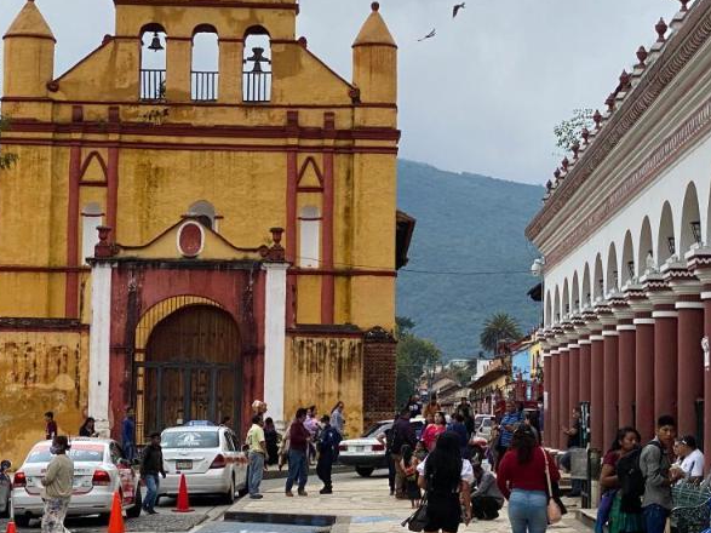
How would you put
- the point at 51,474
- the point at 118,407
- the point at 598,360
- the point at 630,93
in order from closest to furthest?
the point at 51,474
the point at 630,93
the point at 598,360
the point at 118,407

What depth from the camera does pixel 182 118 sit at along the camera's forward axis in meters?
51.2

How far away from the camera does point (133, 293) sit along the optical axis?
43735mm

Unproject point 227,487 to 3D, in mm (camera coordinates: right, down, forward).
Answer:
(-2260, 3893, 32695)

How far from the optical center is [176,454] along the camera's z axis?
108 feet

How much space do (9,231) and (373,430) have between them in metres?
12.4

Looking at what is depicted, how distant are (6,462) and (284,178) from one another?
49.4 ft

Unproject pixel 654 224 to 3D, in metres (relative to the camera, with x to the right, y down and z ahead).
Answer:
(4.42, -0.62, 27.24)

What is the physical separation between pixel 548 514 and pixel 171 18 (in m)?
36.4

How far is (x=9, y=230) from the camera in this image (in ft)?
166

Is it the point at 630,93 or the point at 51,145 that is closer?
the point at 630,93

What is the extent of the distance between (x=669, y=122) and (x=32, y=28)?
97.2 ft

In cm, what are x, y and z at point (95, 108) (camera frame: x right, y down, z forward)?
(-719, -437, 5123)

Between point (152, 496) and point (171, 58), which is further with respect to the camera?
point (171, 58)

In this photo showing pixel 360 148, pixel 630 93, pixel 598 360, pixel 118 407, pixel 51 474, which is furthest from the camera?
pixel 360 148

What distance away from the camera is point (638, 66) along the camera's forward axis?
28533 mm

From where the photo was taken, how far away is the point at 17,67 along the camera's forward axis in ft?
168

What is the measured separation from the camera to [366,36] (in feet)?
171

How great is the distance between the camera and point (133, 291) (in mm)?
43735

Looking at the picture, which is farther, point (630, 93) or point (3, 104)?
point (3, 104)

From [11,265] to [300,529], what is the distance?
2481 centimetres

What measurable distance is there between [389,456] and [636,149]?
10.1m

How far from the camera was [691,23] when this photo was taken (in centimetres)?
2100
